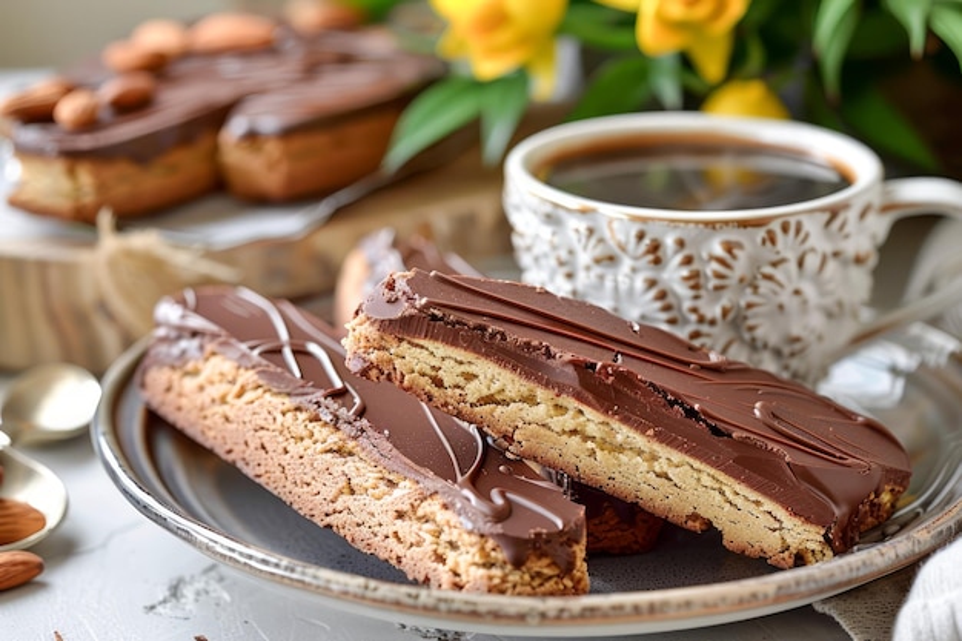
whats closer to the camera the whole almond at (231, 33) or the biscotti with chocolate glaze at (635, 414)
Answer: The biscotti with chocolate glaze
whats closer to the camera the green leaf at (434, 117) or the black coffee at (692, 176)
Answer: The black coffee
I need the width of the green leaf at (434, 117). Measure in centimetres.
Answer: About 1.3 cm
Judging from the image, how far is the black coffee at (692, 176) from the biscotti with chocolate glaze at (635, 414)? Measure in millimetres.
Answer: About 92 mm
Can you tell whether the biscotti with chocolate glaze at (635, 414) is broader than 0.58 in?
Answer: Yes
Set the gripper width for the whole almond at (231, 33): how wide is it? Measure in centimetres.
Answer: About 1.1 cm
